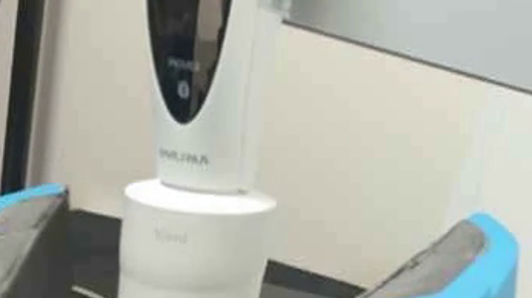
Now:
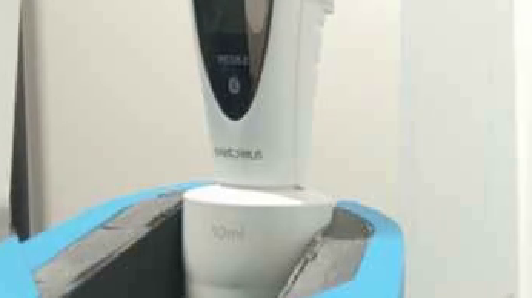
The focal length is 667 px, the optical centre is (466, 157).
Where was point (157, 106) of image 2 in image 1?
out of view
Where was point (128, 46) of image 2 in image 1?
out of view
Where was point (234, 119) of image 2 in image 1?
moved
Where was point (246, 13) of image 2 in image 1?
moved
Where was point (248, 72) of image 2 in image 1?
moved
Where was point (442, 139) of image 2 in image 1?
[519, 216]
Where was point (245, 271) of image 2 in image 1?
moved
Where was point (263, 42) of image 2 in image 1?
moved
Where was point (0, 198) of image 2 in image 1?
out of view
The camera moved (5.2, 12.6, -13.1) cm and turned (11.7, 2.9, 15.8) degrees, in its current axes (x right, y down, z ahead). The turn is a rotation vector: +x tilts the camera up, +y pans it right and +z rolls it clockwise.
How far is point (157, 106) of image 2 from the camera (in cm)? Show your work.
Match in image 1: out of view, so can't triangulate
Depth by eye ≈ 110.0 cm
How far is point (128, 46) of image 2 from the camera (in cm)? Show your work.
Match in image 1: out of view, so can't triangulate
Depth by eye ≈ 109.5 cm
